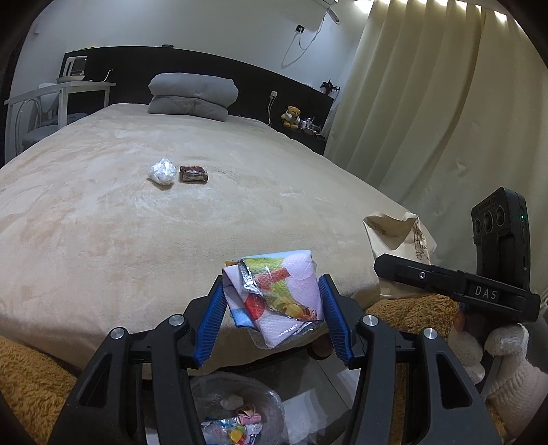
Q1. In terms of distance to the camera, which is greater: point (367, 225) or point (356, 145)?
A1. point (356, 145)

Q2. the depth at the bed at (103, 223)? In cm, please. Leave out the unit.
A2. 21.5

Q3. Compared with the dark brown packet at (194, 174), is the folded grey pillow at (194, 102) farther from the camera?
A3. Yes.

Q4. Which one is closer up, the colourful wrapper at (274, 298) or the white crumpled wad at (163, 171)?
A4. colourful wrapper

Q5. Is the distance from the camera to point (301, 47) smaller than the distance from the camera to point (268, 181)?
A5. No.

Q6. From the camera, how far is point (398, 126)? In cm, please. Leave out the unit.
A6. 138.9

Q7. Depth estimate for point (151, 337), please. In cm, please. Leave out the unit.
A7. 6.5

